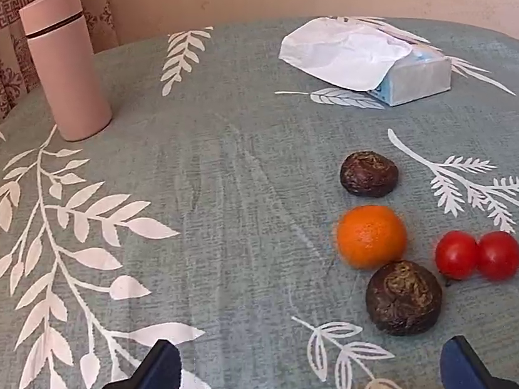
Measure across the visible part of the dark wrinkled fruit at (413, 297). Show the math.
Actual size ≈ 3.9 cm
Opposite edges: (365, 297), (442, 297)
Apparent size = 442 − 365 = 77 px
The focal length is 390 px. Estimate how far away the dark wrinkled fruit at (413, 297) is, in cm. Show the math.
Depth = focal length × actual size / apparent size = 390 × 3.9 / 77 = 19.8 cm
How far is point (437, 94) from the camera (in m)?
0.364
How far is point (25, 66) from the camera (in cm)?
50.0
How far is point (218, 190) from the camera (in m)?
0.276
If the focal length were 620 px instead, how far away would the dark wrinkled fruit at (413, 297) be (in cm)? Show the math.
Depth = focal length × actual size / apparent size = 620 × 3.9 / 77 = 31.4 cm
